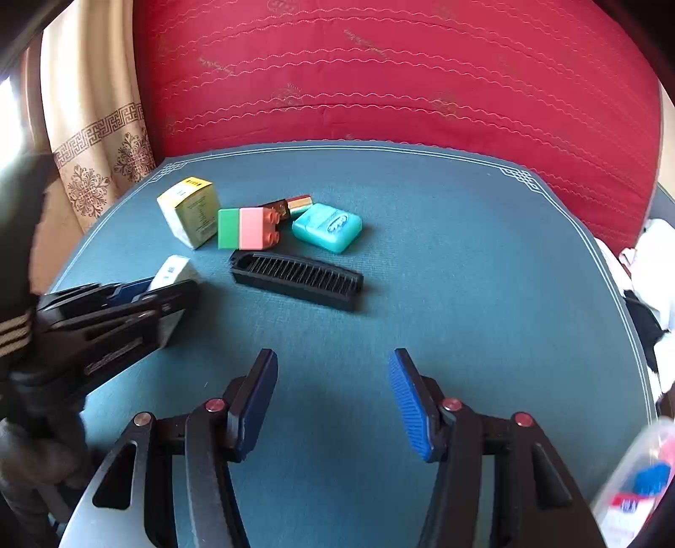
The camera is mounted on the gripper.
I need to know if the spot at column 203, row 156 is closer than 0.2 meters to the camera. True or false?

false

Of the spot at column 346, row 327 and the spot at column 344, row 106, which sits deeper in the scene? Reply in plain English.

Farther: the spot at column 344, row 106

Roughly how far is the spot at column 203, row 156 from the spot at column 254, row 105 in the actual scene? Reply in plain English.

~0.149 meters

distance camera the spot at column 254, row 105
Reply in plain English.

0.417 meters from the camera.

